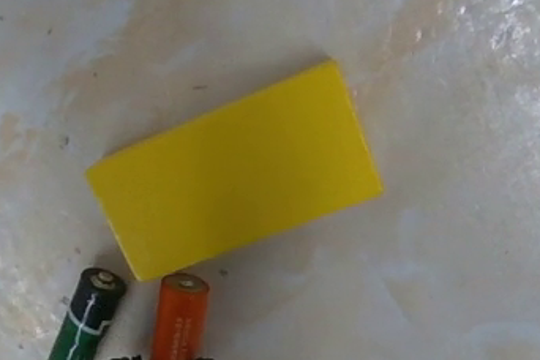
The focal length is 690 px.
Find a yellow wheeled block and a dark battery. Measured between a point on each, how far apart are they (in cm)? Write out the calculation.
Yellow wheeled block: pixel (262, 166), depth ≈ 12.4 cm
Dark battery: pixel (100, 289), depth ≈ 14.4 cm
Gap across the image ≈ 3.9 cm
Depth gap = 14.4 - 12.4 = 2.0 cm
Straight-line distance = √(gap across the image² + depth gap²) = √(3.9² + 2.0²) = 4.4 cm
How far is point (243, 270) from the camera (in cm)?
14.4
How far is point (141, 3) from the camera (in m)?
0.127
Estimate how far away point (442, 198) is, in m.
0.131
